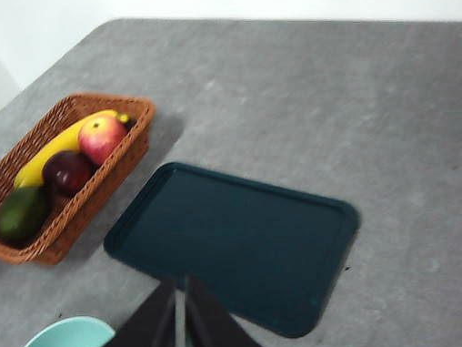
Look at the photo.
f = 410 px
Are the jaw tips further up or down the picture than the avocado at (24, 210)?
down

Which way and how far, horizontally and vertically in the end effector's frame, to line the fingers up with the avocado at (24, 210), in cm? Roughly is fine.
left: 20; down: 14

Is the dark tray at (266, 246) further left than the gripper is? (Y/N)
N

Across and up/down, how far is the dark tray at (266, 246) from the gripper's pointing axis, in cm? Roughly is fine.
right: 10; down: 14

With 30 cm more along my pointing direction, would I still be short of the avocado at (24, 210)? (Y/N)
Y

